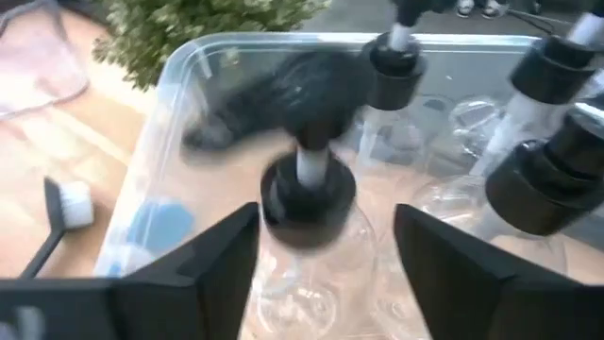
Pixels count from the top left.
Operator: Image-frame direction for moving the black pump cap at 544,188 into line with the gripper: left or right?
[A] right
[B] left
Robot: [B] left
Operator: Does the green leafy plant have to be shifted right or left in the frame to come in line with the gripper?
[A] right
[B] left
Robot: [A] right
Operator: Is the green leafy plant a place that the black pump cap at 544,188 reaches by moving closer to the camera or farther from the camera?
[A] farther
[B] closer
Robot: [A] farther
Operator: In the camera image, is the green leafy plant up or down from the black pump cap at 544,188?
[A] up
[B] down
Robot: [A] up
